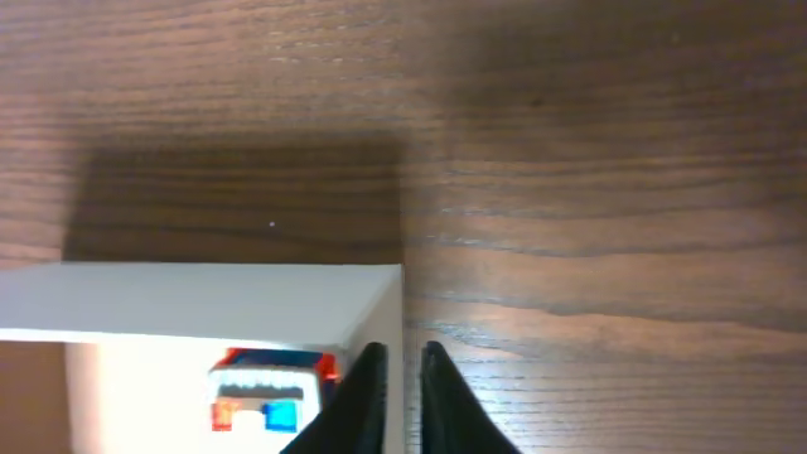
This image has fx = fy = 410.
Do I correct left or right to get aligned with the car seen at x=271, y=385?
left
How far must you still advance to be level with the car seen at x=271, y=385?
1.6 centimeters
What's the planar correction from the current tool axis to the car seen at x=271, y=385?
3.7 centimeters left, 2.0 centimeters down
